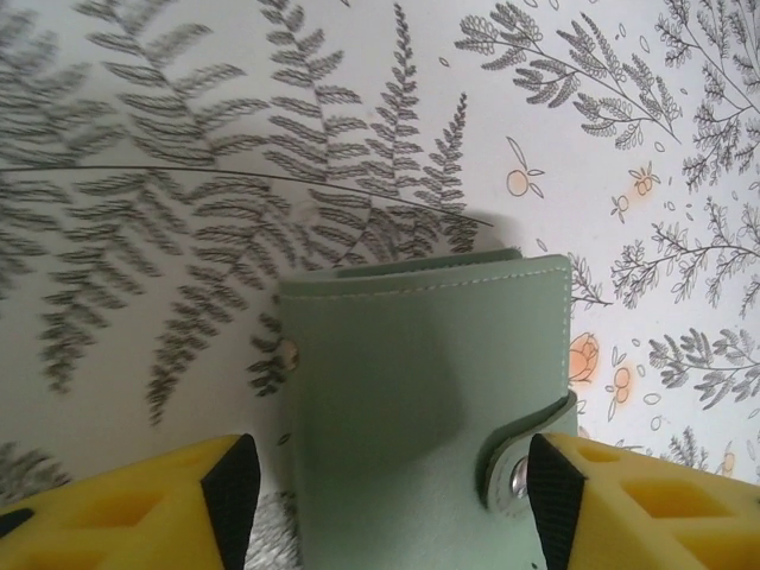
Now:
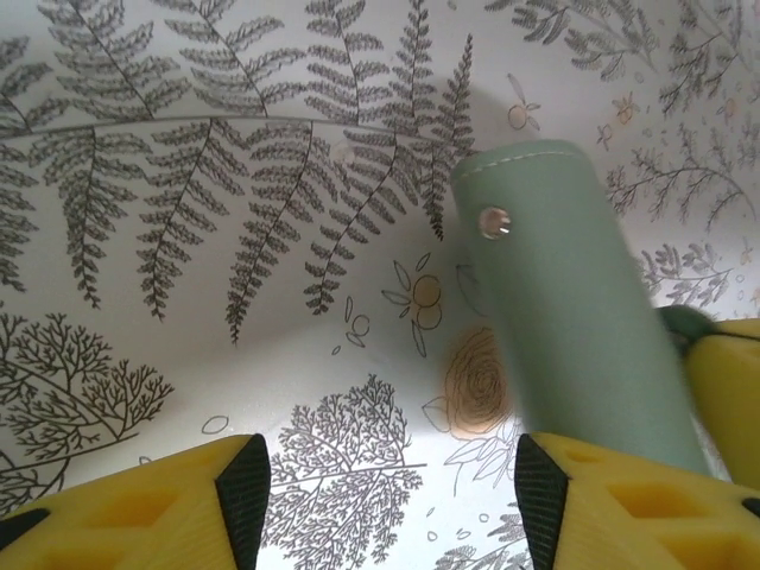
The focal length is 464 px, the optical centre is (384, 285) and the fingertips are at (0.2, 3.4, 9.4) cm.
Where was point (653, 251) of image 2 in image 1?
[678, 335]
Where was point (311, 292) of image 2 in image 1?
[256, 370]
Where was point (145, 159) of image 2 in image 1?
[62, 210]
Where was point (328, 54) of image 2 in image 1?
[295, 106]
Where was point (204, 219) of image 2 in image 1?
[130, 280]
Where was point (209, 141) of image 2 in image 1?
[143, 194]
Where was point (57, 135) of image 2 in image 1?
out of view
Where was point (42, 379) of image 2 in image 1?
out of view
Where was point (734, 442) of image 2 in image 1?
out of view
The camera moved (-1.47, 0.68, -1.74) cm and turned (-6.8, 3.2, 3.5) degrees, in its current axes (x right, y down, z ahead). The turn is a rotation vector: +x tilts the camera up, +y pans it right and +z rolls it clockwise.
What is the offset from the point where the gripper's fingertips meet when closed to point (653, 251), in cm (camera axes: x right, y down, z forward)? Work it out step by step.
In image 1: (678, 335)
Lens distortion: small, but the point shifts too little to triangulate reliably
Estimated depth: about 21.3 cm
Right of the camera: about 12.5 cm
Down from the camera: about -1.6 cm
Offset = (right, down, depth) - fingertips = (12.5, -1.6, 21.3) - (0.2, 3.4, 9.4) = (12.3, -5.0, 11.9) cm
Is that point where the fingertips would close? no
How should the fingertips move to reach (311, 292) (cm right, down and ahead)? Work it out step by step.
In image 1: (256, 370)
Lens distortion: small
Without the rotation = (256, 370) rotated by (6.8, -3.2, -3.5) degrees = (234, 323)
Disparity in x = 234 - 311 = -77 px
Pixels from centre = 234 - 384 = -150 px
Depth = (focal length * move right - pixels from centre * move ahead) / disparity = (464 * (-1.47) - (-150) * (-1.74)) / (-77) = (-682.08 - 261) / (-77) = -943.08 / (-77) = 12.2 cm
Right of the camera = (x - centre x) * depth / focal length = (311 - 384) * 12.2 / 464 = -1.9 cm
Down from the camera = (y - centre y) * depth / focal length = (292 - 285) * 12.2 / 464 = 0.2 cm
Offset = (right, down, depth) - fingertips = (-1.9, 0.2, 12.2) - (0.2, 3.4, 9.4) = (-2.1, -3.2, 2.8) cm
Is that point where the fingertips would close? no
